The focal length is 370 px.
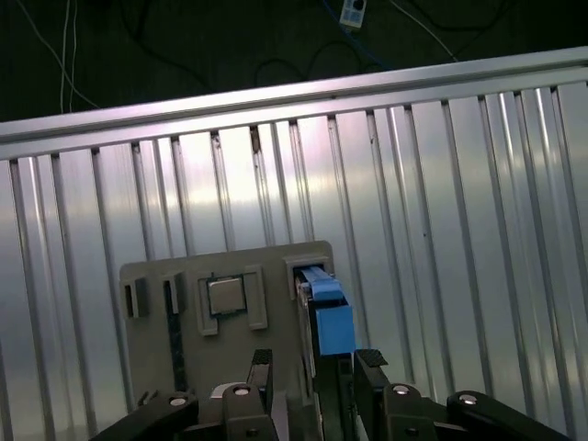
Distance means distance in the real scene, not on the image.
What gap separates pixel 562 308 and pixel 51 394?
1.726 feet

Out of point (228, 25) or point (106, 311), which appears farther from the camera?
point (228, 25)

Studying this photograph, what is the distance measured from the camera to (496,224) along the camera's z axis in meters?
0.376

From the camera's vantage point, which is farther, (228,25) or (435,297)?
(228,25)

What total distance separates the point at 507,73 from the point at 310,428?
0.417 m

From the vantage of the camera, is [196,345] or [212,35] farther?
[212,35]

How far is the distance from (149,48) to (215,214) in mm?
1094

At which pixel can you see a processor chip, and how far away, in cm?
(222,296), 34.5 cm

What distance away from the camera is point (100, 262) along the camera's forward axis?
1.183ft

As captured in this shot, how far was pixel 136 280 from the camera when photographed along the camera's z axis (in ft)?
1.095

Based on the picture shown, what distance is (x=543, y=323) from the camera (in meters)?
0.375

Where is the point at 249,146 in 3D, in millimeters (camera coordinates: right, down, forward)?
(-43, -79, 369)

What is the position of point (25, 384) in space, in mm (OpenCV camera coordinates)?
(-262, 157, 354)

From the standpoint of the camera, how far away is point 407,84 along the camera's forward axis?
377 millimetres

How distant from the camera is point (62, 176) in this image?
1.191ft

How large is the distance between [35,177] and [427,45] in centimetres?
127.8

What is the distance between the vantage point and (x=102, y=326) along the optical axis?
359 mm

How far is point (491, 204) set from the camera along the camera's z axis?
14.83 inches

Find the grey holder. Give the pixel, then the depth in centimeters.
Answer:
(155, 349), 35.1 centimeters
